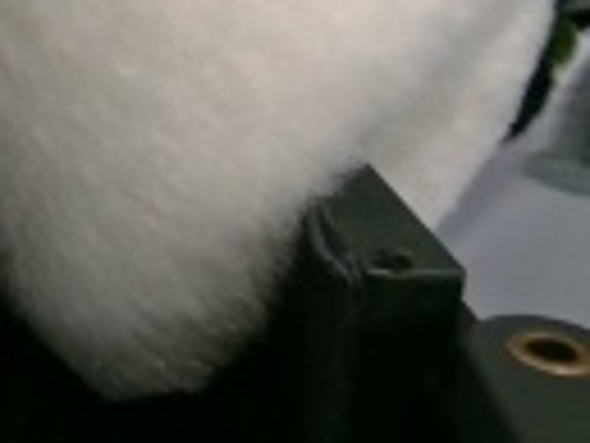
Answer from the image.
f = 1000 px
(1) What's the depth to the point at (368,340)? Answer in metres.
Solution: Roughly 0.078 m.
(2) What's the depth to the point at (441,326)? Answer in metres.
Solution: Roughly 0.079 m.
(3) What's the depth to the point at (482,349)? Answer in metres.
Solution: Roughly 0.075 m.
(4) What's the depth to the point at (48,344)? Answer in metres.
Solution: Roughly 0.092 m.
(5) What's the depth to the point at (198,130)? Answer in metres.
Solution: Roughly 0.083 m.
